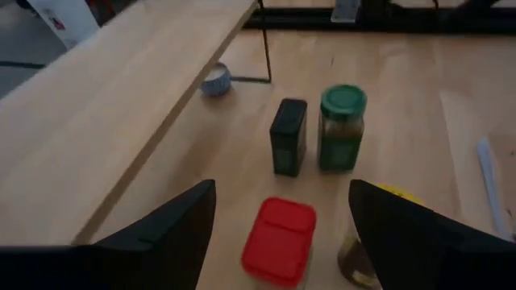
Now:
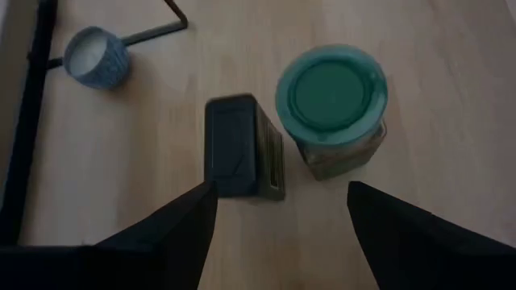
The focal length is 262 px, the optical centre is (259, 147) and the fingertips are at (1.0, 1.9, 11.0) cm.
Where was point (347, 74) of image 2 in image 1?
[353, 92]
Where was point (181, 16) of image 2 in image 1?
[269, 74]
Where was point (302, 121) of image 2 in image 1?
[330, 102]
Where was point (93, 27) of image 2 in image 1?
[222, 63]
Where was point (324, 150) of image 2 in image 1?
[336, 120]
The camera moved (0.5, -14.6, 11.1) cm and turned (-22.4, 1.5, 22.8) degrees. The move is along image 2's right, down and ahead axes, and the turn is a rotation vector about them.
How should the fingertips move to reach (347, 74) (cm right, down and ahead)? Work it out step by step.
Same point in image 1: (353, 92)
Lens distortion: small
With the camera's turn undone = (353, 92) rotated by (22.4, -1.5, -22.8) degrees = (307, -69)
Parallax in y = -69 - 74 = -143 px
Pixels from centre = -69 - 147 = -216 px
Depth = (focal length × move down - pixels from centre × move ahead) / parallax = (262 × (-14.6) - (-216) × 11.1) / (-143) = (-3825.2 - (-2397.6)) / (-143) = -1427.6 / (-143) = 10.0 cm
Right of the camera = (x - centre x) × depth / focal length = (347 - 259) × 10.0 / 262 = 3.4 cm
Down from the camera = (y - centre y) × depth / focal length = (74 - 147) × 10.0 / 262 = -2.8 cm
From the fingertips = (right, down, depth) - fingertips = (3.4, -2.8, 10.0) - (1.0, 1.9, 11.0) = (2.4, -4.7, -1.0) cm
Between the fingers? no
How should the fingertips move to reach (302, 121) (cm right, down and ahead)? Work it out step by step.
Same point in image 1: (330, 102)
Lens distortion: small
With the camera's turn undone = (330, 102) rotated by (22.4, -1.5, -22.8) degrees = (285, -43)
Parallax in y = -43 - 121 = -164 px
Pixels from centre = -43 - 147 = -190 px
Depth = (focal length × move down - pixels from centre × move ahead) / parallax = (262 × (-14.6) - (-190) × 11.1) / (-164) = (-3825.2 - (-2109)) / (-164) = -1716.2 / (-164) = 10.5 cm
Right of the camera = (x - centre x) × depth / focal length = (302 - 259) × 10.5 / 262 = 1.7 cm
Down from the camera = (y - centre y) × depth / focal length = (121 - 147) × 10.5 / 262 = -1.0 cm
From the fingertips = (right, down, depth) - fingertips = (1.7, -1.0, 10.5) - (1.0, 1.9, 11.0) = (0.7, -2.9, -0.5) cm
Between the fingers? no
